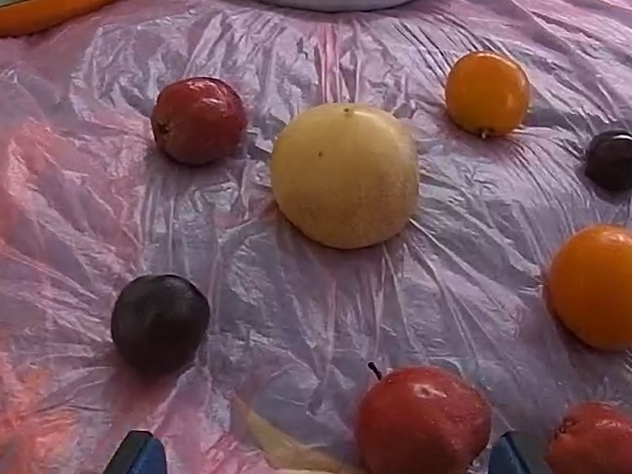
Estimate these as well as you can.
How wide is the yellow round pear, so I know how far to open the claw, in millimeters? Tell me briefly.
About 47 millimetres across.
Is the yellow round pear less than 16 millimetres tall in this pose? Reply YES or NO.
NO
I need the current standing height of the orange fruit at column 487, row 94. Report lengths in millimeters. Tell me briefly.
It stands 27 millimetres high.
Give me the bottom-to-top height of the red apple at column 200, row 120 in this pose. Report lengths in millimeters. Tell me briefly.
It's 19 millimetres tall.
